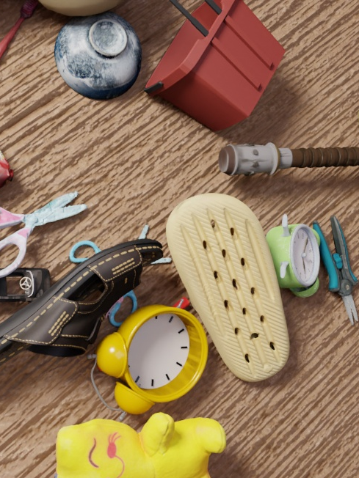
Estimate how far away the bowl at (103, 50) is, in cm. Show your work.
Opposite edges: (105, 12), (105, 100)
Real span across the line of sight ≈ 11.0 cm
Span in the image = 100 − 12 = 88 px
Focal length ≈ 670 px
Distance from the camera = focal length × real span ÷ span in the image = 670 × 11.0 ÷ 88 = 83.8 cm
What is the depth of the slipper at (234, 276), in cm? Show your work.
Opposite edges: (197, 194), (271, 377)
Real span across the line of sight ≈ 24.4 cm
Span in the image = √((271 − 197)² + (377 − 194)²) = 197 px
Distance from the camera = focal length × real span ÷ span in the image = 670 × 24.4 ÷ 197 = 83.0 cm
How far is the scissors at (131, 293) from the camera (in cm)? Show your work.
Opposite edges: (71, 247), (121, 324)
Real span across the line of sight ≈ 11.4 cm
Span in the image = √((121 − 71)² + (324 − 247)²) = 92 px
Distance from the camera = focal length × real span ÷ span in the image = 670 × 11.4 ÷ 92 = 83.0 cm
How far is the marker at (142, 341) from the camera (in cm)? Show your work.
Opposite edges: (96, 351), (200, 351)
Real span across the line of sight ≈ 12.9 cm
Span in the image = 200 − 96 = 104 px
Distance from the camera = focal length × real span ÷ span in the image = 670 × 12.9 ÷ 104 = 83.1 cm
